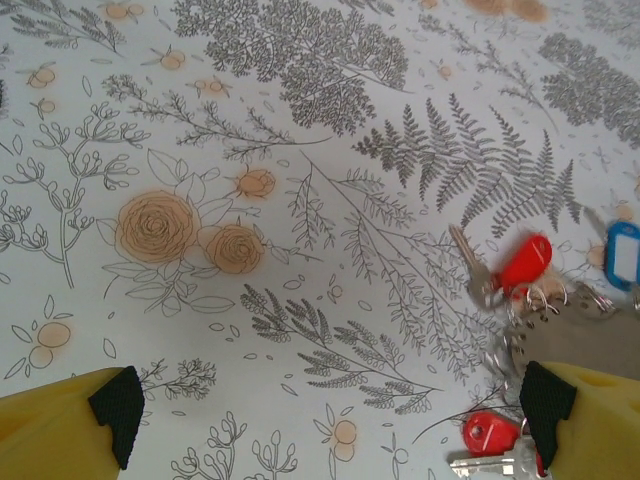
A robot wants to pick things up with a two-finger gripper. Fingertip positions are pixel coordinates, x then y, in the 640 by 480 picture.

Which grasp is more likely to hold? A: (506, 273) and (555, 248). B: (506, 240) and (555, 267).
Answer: B

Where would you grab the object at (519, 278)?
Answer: [[506, 234], [556, 286]]

